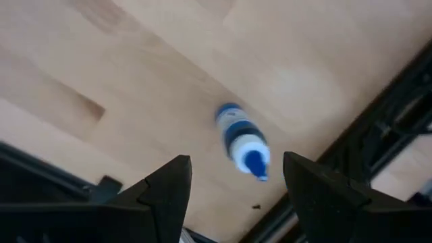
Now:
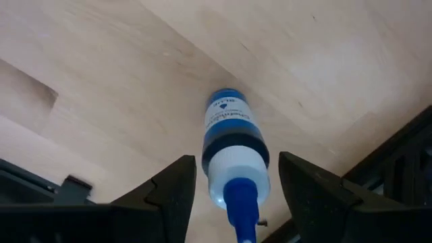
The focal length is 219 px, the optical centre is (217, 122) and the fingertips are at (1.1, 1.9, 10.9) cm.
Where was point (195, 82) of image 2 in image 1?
[208, 98]
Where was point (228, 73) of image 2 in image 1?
[231, 92]
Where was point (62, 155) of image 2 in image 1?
[101, 158]
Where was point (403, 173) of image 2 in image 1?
[349, 157]
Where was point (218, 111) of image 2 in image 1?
[230, 117]
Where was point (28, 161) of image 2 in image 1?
[71, 165]
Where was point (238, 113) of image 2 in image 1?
[244, 118]
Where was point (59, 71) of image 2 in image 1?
[109, 94]
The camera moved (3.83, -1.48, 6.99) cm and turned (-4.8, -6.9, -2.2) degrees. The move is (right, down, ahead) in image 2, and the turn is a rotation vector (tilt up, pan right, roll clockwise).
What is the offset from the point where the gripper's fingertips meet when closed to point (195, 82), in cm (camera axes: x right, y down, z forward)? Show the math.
In image 1: (208, 98)
Lens distortion: small
Without the rotation = (208, 98) rotated by (4.8, 6.9, 2.2) degrees = (236, 79)
Disparity in x = 236 - 195 = 41 px
Pixels from centre = 236 - 217 = 19 px
Depth = (focal length × move right - pixels from centre × move ahead) / disparity = (219 × 3.83 - 19 × 6.99) / 41 = (838.77 - 132.81) / 41 = 705.96 / 41 = 17.2 cm
Right of the camera = (x - centre x) × depth / focal length = (195 - 217) × 17.2 / 219 = -1.7 cm
Down from the camera = (y - centre y) × depth / focal length = (82 - 122) × 17.2 / 219 = -3.1 cm
Offset = (right, down, depth) - fingertips = (-1.7, -3.1, 17.2) - (1.1, 1.9, 10.9) = (-2.8, -5.0, 6.3) cm
Would closing now pinch that exact spot? no
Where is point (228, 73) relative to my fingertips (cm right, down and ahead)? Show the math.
In image 1: (231, 92)
Lens distortion: small
Without the rotation = (231, 92) rotated by (4.8, 6.9, 2.2) degrees = (260, 74)
Disparity in x = 260 - 228 = 32 px
Pixels from centre = 260 - 217 = 43 px
Depth = (focal length × move right - pixels from centre × move ahead) / disparity = (219 × 3.83 - 43 × 6.99) / 32 = (838.77 - 300.57) / 32 = 538.2 / 32 = 16.8 cm
Right of the camera = (x - centre x) × depth / focal length = (228 - 217) × 16.8 / 219 = 0.8 cm
Down from the camera = (y - centre y) × depth / focal length = (73 - 122) × 16.8 / 219 = -3.8 cm
Offset = (right, down, depth) - fingertips = (0.8, -3.8, 16.8) - (1.1, 1.9, 10.9) = (-0.3, -5.7, 5.9) cm
Would closing now pinch that exact spot? no
